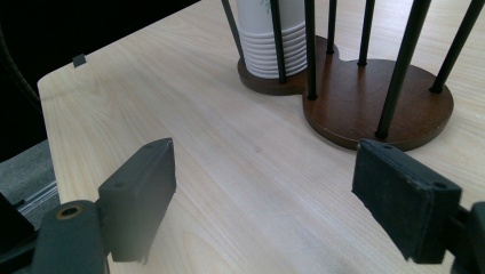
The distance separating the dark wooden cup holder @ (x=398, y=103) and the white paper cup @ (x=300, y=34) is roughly 97 mm.
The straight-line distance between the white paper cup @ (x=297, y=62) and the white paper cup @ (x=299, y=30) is 29 mm.
